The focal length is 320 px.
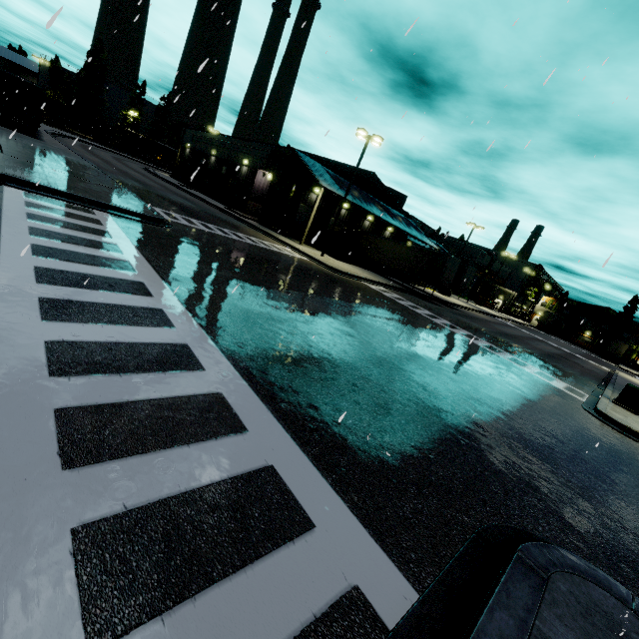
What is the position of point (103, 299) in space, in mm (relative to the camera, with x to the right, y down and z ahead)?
(-3940, -373, 5824)

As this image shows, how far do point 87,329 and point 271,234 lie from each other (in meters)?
24.3

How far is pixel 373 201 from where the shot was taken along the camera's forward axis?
38.8m

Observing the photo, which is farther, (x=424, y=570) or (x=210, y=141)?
(x=210, y=141)

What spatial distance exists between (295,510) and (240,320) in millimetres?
4837

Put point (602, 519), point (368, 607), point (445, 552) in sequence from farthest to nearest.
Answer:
point (602, 519) → point (445, 552) → point (368, 607)

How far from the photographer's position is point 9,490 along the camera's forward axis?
8.01 feet

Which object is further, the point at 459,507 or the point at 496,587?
the point at 459,507

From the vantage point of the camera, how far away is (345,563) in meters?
2.95

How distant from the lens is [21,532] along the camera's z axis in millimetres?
2234

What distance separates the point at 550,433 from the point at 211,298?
381 inches

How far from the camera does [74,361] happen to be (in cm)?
402

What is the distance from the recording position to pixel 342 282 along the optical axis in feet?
65.2

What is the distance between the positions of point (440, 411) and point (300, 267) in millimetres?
13250

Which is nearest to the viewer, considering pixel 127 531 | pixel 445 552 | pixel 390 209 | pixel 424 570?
pixel 127 531

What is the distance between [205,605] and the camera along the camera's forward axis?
7.41 ft

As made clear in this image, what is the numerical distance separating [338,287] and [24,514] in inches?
623

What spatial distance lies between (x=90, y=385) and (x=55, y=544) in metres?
1.90

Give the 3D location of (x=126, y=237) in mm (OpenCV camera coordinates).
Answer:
(-6165, -2628, 10195)

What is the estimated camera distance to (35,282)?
5441mm

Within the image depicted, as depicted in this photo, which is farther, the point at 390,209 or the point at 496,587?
the point at 390,209

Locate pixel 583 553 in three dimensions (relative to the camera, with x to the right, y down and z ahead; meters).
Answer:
(3.67, 3.25, 4.44)

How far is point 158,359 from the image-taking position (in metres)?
4.75
